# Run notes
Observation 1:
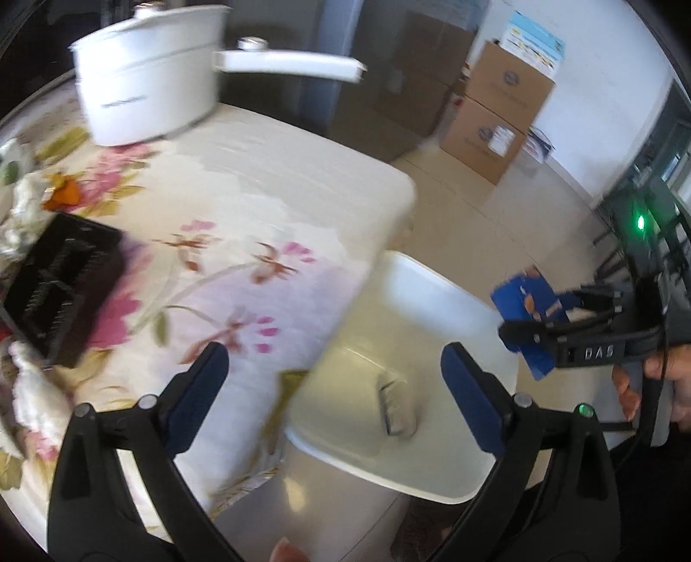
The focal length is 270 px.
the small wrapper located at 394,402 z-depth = 428 mm
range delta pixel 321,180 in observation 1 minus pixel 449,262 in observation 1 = -404 mm
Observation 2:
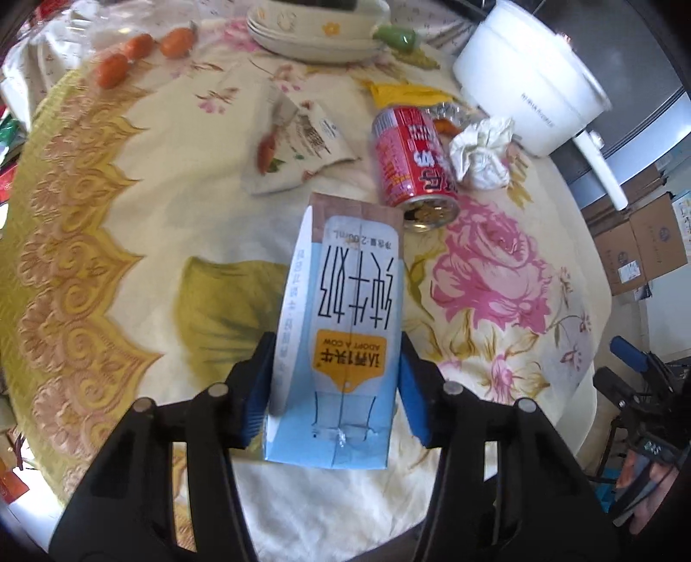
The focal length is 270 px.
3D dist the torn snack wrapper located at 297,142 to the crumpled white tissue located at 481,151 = 134 mm
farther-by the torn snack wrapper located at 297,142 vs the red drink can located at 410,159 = 25 mm
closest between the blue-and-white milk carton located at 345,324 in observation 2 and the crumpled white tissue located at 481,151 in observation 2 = the blue-and-white milk carton
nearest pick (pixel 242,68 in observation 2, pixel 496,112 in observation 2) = pixel 242,68 in observation 2
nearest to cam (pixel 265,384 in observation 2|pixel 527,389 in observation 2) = pixel 265,384 in observation 2
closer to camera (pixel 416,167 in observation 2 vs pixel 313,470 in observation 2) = pixel 313,470 in observation 2
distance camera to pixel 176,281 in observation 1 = 168 mm
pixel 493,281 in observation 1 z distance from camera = 671 mm
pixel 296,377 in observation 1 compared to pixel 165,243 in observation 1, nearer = pixel 296,377 in observation 1
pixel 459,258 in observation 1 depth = 685 mm
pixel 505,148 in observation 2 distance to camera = 170 mm
